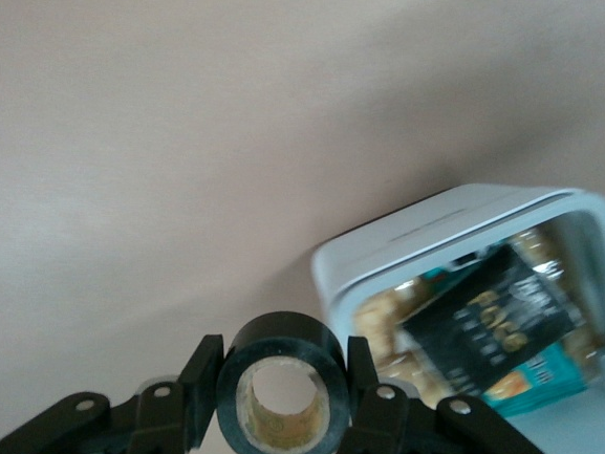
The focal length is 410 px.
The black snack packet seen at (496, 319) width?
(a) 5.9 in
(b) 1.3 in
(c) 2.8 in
c
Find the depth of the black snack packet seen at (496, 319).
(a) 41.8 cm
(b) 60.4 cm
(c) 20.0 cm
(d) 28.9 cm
c
